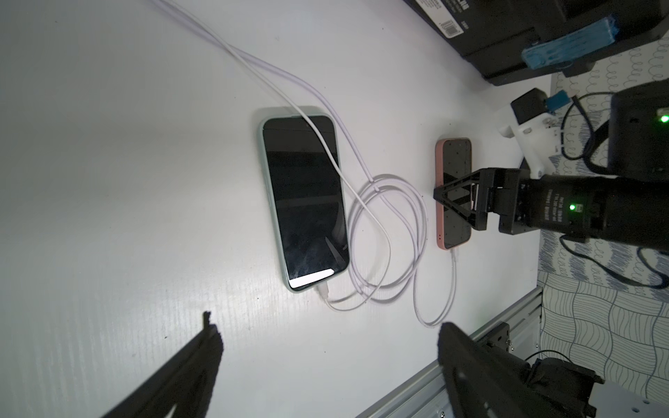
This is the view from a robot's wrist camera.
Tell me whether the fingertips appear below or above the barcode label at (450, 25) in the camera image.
below
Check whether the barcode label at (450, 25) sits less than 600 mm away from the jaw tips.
yes
